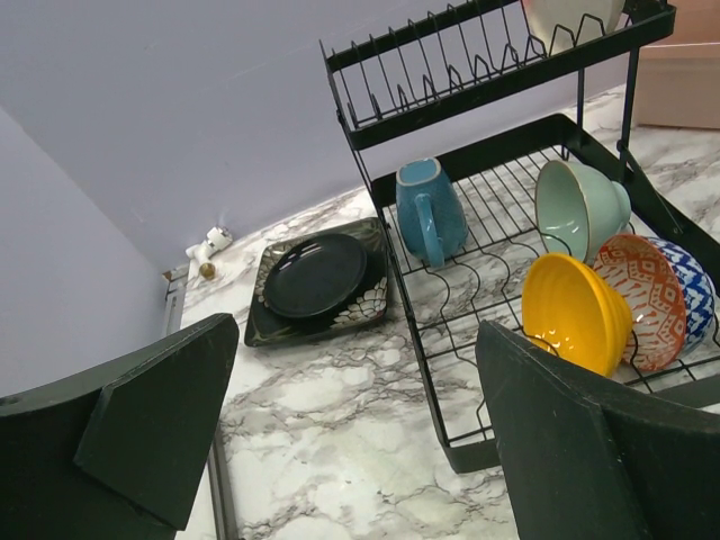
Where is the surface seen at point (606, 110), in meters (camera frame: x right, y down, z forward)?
(0.379, -0.256, 0.677)

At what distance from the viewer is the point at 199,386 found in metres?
0.13

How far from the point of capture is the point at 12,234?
51.3 centimetres

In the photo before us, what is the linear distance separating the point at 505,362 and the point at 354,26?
614 mm

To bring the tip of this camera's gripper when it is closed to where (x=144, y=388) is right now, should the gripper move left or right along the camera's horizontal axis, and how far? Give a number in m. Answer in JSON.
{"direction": "left", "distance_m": 0.042}

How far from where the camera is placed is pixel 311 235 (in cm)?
66.3

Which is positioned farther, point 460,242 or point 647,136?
point 647,136

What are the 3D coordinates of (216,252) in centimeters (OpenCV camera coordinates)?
(-25.4, -4.0, 76.3)

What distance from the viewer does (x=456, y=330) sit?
0.49 m

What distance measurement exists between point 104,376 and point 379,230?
0.54 m

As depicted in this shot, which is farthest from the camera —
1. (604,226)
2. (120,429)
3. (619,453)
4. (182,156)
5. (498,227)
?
(182,156)

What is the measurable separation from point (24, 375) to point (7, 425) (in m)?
0.51

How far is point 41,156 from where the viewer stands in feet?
2.01

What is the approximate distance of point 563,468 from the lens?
3.24 inches

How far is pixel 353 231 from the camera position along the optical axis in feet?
2.10

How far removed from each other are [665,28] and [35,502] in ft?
1.44

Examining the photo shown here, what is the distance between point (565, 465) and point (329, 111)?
0.67 m

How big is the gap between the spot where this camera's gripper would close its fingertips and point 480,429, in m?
0.29

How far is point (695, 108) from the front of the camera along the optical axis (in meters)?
0.56

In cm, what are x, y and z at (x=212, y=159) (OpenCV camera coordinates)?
(-23.7, -18.2, 68.9)

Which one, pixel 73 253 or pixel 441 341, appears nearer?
pixel 441 341

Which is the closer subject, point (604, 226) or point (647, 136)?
point (604, 226)

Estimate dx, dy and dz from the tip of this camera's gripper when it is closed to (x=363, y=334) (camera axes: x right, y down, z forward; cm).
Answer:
(0.7, 5.3, 38.5)

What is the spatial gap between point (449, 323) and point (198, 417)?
15.82 inches

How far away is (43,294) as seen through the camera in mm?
523

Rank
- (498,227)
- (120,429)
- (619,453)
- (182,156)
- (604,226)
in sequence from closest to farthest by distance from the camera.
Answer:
(619,453) → (120,429) → (604,226) → (498,227) → (182,156)

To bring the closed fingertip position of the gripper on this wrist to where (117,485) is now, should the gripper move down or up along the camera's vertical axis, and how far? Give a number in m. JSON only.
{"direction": "down", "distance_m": 0.023}
